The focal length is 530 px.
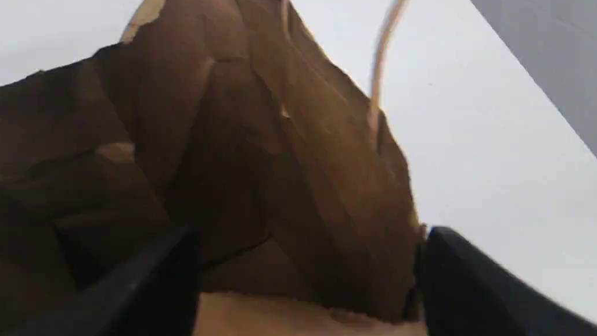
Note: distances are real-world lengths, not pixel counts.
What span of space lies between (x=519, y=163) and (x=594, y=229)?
3.16 inches

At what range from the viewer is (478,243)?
16.87 inches

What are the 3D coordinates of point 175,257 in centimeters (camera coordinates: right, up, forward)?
(-2.4, -1.7, 10.3)

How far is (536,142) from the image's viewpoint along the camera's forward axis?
48.3 cm

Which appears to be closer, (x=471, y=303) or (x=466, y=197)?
(x=471, y=303)

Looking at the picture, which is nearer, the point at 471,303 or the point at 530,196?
the point at 471,303

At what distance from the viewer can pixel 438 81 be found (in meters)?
0.531

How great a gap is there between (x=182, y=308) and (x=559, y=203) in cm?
41.5

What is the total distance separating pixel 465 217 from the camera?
44.3 cm

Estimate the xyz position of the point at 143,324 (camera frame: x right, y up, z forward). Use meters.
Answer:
(-0.025, -0.025, 0.089)

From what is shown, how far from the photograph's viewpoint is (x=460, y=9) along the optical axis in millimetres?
593

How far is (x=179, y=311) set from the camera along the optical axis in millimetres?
109

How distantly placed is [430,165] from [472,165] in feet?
0.121

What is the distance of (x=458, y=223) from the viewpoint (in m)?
0.439

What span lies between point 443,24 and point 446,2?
0.040 m

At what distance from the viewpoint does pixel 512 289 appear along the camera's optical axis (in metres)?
0.090

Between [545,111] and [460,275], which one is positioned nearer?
[460,275]

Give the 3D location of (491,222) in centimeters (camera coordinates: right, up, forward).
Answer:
(15.9, -4.5, 43.9)

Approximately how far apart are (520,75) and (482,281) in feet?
1.613

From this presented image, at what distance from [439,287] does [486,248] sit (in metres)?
0.342

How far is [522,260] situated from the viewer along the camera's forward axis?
418 millimetres
